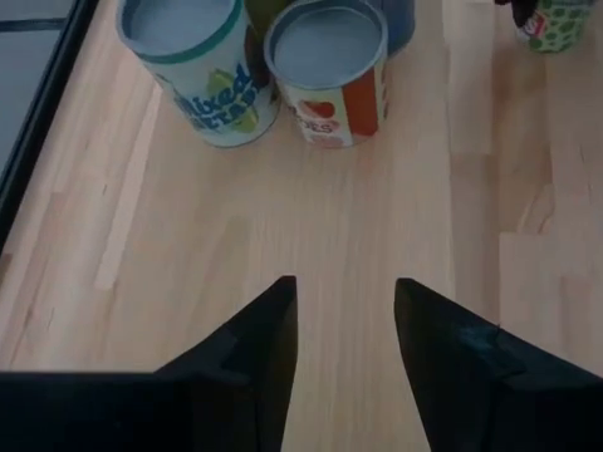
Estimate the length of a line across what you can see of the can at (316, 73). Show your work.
Real span ~ 5.6 cm
Opposite edges: (273, 73), (382, 73)
Apparent span = 382 - 273 = 109 px
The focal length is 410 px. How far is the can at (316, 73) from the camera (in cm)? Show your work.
Distance from the camera = focal length * real span / apparent span = 410 * 5.6 / 109 = 21.1 cm
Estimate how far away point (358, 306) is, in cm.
21.6
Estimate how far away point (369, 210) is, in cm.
23.3
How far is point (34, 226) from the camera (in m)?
0.46
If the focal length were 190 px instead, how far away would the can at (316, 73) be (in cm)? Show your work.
Distance from the camera = focal length * real span / apparent span = 190 * 5.6 / 109 = 9.8 cm
